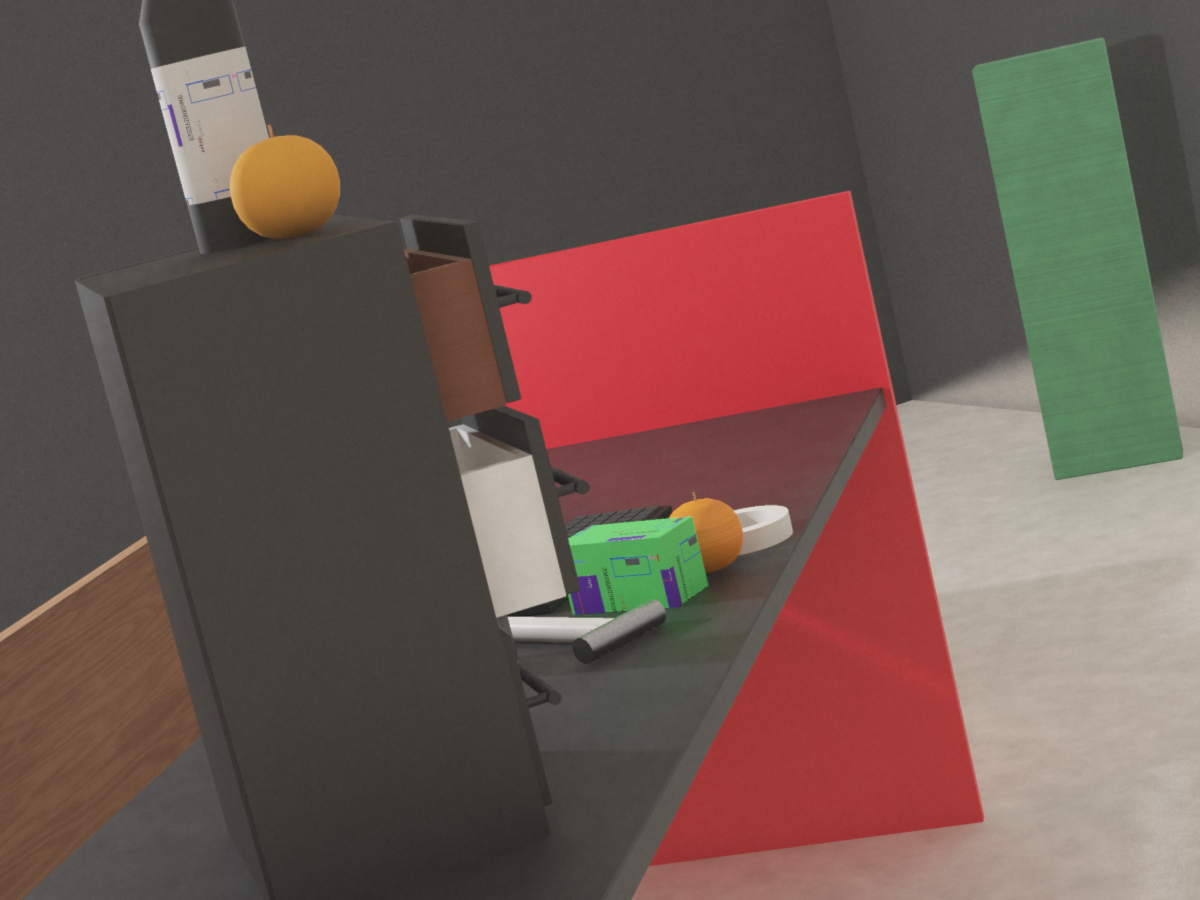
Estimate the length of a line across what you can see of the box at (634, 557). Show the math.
Real span: about 8.7 cm
Endpoints: (631, 522), (639, 604)
Span in the image = sqrt((639 - 631)^2 + (604 - 522)^2) = 82 px
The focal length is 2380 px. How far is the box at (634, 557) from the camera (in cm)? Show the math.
Depth = focal length * real span / span in the image = 2380 * 8.7 / 82 = 252.5 cm
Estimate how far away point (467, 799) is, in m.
1.82
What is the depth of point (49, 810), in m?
2.47
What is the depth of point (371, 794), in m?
1.80
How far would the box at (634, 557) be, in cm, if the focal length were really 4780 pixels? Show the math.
Depth = focal length * real span / span in the image = 4780 * 8.7 / 82 = 507.1 cm
